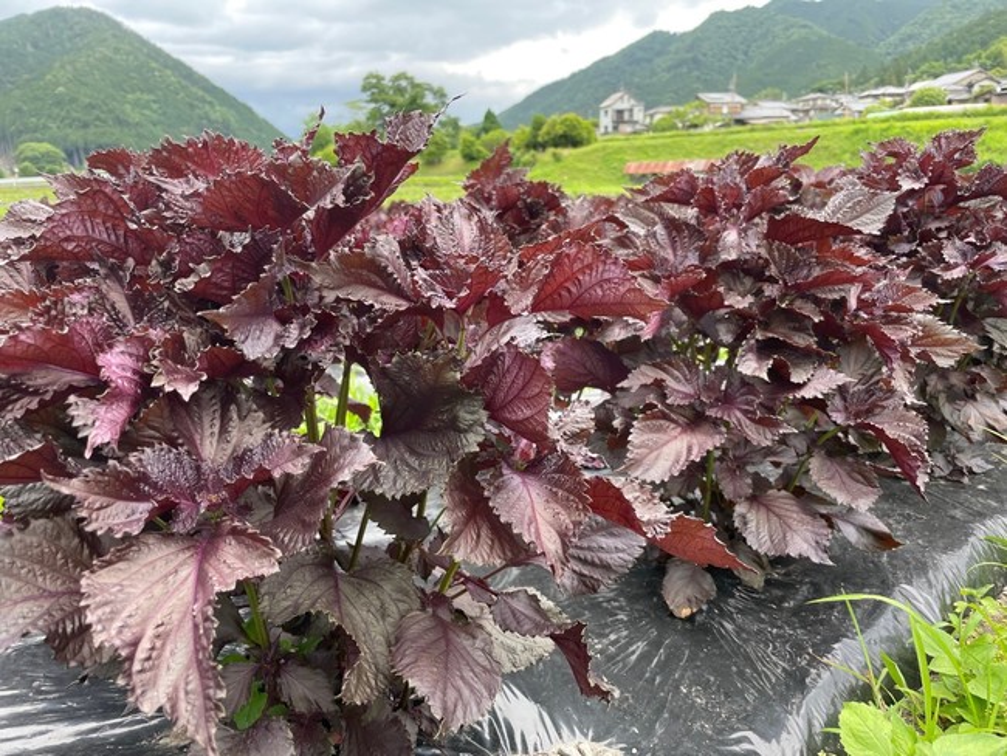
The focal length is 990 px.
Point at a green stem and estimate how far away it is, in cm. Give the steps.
Location: (708, 484)
Edge pixels: (705, 521), (711, 450)
Span in the image = sqrt((711 - 705)**2 + (521 - 450)**2) = 71 px
Actual span ~ 9.0 cm
Distance from the camera = focal length * actual span / span in the image = 990 * 9.0 / 71 = 125.5 cm
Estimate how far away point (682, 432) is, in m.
1.21
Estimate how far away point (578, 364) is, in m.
1.25
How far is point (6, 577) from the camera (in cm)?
109.4
